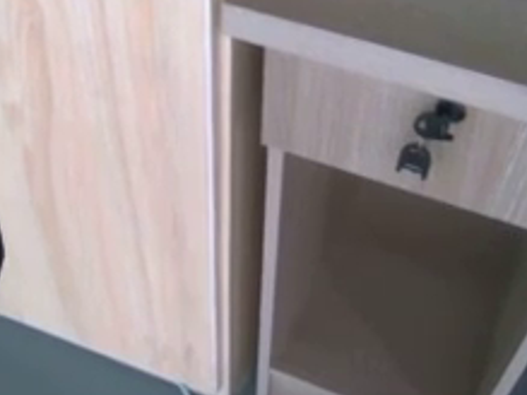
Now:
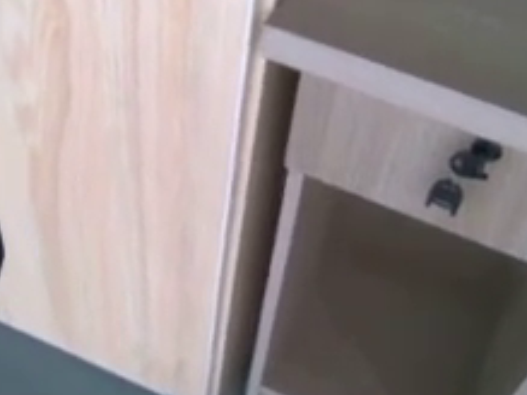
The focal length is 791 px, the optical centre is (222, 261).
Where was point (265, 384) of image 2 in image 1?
[274, 366]
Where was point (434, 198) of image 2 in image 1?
[404, 163]
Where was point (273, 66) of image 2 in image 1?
[238, 44]
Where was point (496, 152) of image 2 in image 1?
[460, 113]
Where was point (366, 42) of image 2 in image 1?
[323, 12]
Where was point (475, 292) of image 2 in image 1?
[482, 265]
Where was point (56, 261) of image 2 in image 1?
[59, 255]
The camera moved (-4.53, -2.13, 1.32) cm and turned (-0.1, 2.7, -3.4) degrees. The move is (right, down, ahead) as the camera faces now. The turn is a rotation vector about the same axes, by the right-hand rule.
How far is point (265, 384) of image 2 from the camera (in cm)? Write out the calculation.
Same point in image 1: (274, 366)
Lens distortion: small
Without the rotation = (274, 366) rotated by (0.1, -2.7, 3.4) degrees = (230, 366)
Shift in x = 230 - 265 = -35 px
Pixels from centre = 230 - 222 = 8 px
Depth = (focal length * move right - pixels from centre * move ahead) / shift = (791 * (-4.53) - 8 * 1.32) / (-35) = (-3583.23 - 10.56) / (-35) = -3593.79 / (-35) = 102.7 cm
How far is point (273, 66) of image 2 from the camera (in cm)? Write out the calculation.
Same point in image 1: (238, 44)
Lens distortion: small
Without the rotation = (238, 44) rotated by (0.1, -2.7, 3.4) degrees = (214, 43)
Shift in x = 214 - 273 = -59 px
Pixels from centre = 214 - 222 = -8 px
Depth = (focal length * move right - pixels from centre * move ahead) / shift = (791 * (-4.53) - (-8) * 1.32) / (-59) = (-3583.23 - (-10.56)) / (-59) = -3572.67 / (-59) = 60.6 cm
